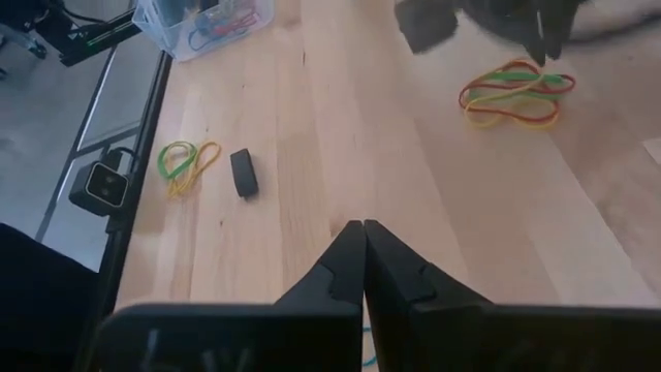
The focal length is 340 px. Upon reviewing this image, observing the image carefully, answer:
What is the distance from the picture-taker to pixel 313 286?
0.211 ft

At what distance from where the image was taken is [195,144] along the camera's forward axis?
41.6cm

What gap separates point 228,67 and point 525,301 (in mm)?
448

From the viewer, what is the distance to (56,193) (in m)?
1.953

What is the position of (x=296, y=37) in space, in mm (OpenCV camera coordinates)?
(-43, -200, 457)

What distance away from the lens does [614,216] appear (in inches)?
8.57

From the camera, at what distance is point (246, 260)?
302 millimetres

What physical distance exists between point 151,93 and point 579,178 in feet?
1.812

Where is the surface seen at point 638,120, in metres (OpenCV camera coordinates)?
(0.227, -0.047, 0.243)

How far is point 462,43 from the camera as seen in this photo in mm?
343

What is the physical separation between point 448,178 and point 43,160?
2773 mm

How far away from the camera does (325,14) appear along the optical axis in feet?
1.510

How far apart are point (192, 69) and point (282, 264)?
37.5 centimetres

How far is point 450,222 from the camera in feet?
0.834

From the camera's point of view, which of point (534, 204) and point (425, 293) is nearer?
point (425, 293)

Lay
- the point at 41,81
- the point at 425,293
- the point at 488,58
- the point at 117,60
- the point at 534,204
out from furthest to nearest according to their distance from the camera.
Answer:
the point at 41,81 → the point at 117,60 → the point at 488,58 → the point at 534,204 → the point at 425,293

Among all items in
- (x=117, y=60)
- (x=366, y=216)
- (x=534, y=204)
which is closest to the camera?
(x=534, y=204)

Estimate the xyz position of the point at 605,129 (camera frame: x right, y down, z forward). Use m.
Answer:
(0.207, -0.041, 0.248)

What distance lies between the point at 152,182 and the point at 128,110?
83.25 inches

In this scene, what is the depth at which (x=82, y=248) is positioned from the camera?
1622 millimetres

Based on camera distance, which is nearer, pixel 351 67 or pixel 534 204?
pixel 534 204

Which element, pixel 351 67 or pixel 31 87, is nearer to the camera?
pixel 351 67

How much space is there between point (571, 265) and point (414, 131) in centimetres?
15.9
